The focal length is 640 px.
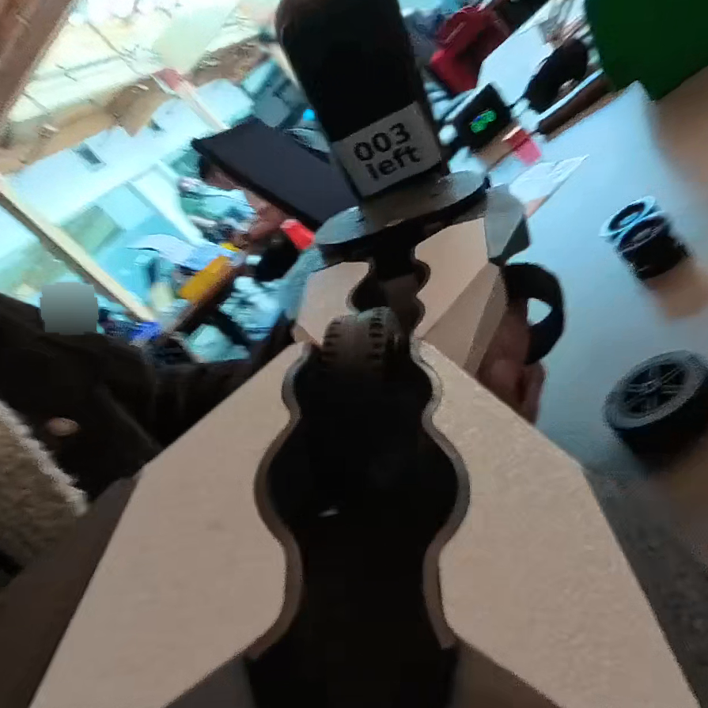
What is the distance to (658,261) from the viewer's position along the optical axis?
0.336 m

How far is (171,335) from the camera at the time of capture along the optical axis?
11.626ft

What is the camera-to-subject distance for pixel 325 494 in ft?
1.165

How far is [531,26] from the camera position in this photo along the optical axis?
5.278ft

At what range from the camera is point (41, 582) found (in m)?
0.076

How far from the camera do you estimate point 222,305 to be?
165.05 inches

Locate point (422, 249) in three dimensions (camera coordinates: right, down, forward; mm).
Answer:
(23, -34, 222)

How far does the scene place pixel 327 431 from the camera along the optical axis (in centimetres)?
13.9

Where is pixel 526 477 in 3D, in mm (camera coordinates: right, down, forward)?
(26, 19, 92)

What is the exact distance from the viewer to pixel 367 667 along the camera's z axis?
0.230 m

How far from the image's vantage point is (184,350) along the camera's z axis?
11.743 feet
